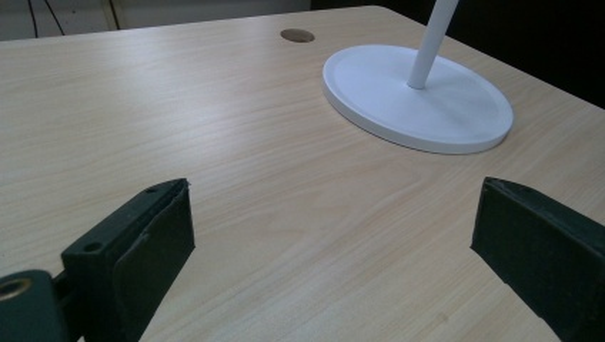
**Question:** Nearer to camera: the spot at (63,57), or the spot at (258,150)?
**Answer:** the spot at (258,150)

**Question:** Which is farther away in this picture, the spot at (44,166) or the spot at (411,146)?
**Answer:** the spot at (411,146)

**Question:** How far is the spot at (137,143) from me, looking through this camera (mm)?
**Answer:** about 244 millimetres

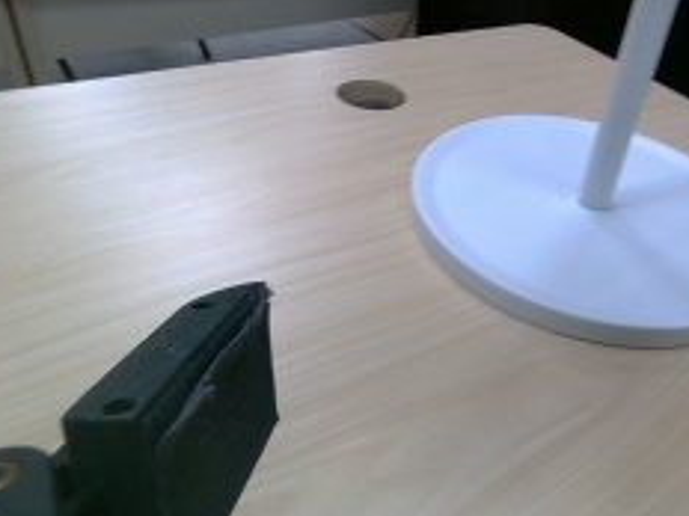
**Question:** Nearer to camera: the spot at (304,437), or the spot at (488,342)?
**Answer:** the spot at (304,437)

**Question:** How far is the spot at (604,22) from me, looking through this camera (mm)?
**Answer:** about 992 millimetres

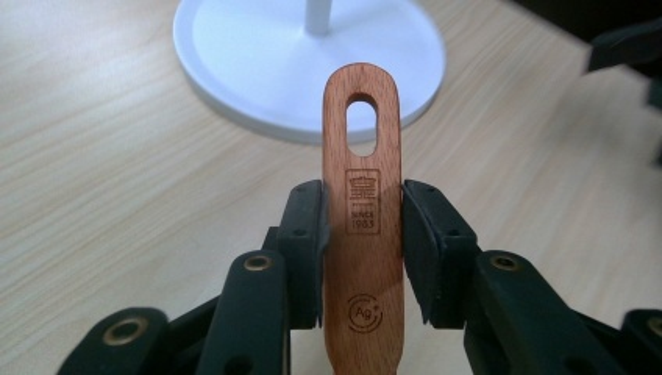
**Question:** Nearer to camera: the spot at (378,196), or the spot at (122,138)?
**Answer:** the spot at (378,196)

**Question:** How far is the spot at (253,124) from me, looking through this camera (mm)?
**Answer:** about 213 millimetres

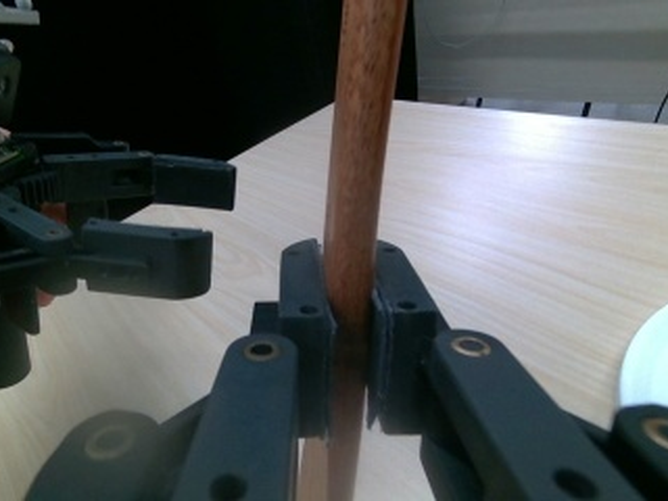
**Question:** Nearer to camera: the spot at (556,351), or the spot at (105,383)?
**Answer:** the spot at (556,351)

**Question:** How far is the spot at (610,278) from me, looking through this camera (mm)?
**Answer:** about 292 millimetres

